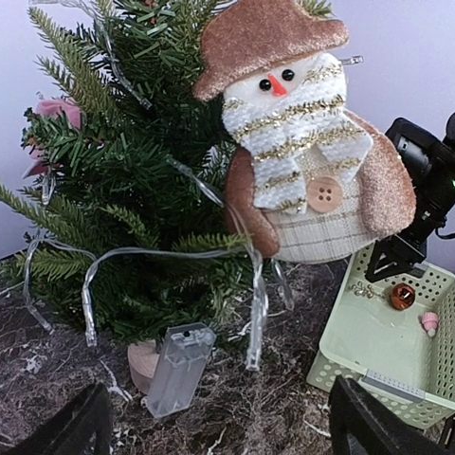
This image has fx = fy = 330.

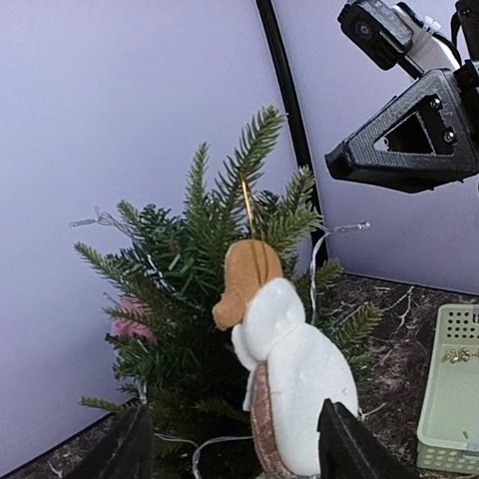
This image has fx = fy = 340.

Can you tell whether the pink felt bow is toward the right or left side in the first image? left
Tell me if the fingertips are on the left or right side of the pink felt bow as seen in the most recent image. right
